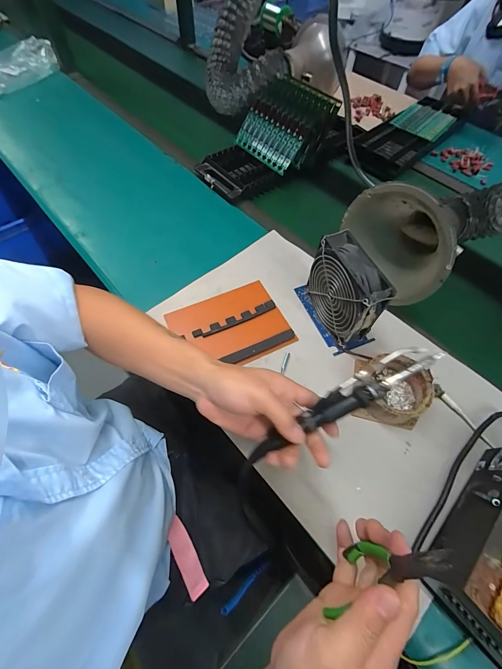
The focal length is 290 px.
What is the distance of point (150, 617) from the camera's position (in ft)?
2.020

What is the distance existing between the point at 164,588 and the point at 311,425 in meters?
0.362

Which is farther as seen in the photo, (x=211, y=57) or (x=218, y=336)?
(x=211, y=57)

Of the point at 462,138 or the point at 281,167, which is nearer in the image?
the point at 281,167

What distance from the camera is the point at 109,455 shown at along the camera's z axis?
1.108 ft

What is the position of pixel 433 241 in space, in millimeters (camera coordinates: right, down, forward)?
(288, -147, 452)

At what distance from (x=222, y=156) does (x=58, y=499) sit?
665 millimetres

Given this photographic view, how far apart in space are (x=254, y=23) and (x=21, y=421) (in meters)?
1.288

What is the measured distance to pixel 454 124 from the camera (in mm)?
770

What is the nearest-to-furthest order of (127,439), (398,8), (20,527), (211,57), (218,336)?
(20,527) < (127,439) < (218,336) < (211,57) < (398,8)

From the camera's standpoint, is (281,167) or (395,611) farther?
(281,167)

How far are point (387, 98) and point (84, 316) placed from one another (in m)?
1.103

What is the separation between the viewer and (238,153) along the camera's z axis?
0.644 m

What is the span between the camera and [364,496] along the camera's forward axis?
0.335 meters

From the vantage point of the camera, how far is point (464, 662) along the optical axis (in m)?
0.273

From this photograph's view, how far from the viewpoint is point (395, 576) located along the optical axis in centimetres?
21.0

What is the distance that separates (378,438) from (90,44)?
1491mm

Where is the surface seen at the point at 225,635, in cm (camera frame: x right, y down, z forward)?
(-5.4, 63.1, 59.8)

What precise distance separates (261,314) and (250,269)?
0.094m

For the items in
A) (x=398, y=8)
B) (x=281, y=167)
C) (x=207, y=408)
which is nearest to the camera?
(x=207, y=408)

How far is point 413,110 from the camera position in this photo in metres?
0.784

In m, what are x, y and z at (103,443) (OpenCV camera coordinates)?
(-0.181, 0.134, 0.352)

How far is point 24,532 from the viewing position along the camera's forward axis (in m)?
0.198
